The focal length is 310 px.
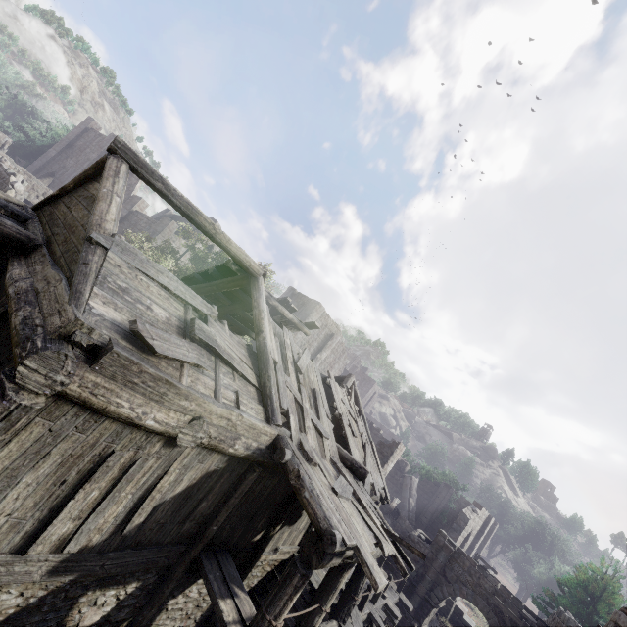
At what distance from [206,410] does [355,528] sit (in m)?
4.09

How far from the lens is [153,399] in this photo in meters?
4.82

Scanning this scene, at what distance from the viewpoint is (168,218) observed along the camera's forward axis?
32312 mm

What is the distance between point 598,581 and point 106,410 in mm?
33419

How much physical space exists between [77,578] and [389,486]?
3417cm

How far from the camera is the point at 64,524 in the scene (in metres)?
4.46

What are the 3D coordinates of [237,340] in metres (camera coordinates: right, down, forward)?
(-1.96, 0.70, 8.10)

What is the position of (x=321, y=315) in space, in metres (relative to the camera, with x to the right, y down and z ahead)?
(0.93, 0.27, 34.91)

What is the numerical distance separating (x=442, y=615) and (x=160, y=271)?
2931cm

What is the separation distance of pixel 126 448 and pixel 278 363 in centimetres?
455

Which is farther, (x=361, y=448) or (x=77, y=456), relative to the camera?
(x=361, y=448)

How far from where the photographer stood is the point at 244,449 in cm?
653

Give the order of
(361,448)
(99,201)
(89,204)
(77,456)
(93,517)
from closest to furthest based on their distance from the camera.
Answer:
(77,456), (93,517), (99,201), (89,204), (361,448)

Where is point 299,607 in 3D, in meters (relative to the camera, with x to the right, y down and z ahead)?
(-0.40, 8.28, 8.82)

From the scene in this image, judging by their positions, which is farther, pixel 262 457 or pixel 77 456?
pixel 262 457

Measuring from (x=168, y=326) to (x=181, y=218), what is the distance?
1732 inches

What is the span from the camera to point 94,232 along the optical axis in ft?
16.8

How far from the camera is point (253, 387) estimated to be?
299 inches

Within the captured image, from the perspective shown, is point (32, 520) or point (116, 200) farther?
point (116, 200)

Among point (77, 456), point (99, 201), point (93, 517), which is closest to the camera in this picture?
point (77, 456)

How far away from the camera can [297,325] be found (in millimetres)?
13516

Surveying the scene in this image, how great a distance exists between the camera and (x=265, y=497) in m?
7.91

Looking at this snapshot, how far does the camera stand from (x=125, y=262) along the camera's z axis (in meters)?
5.43
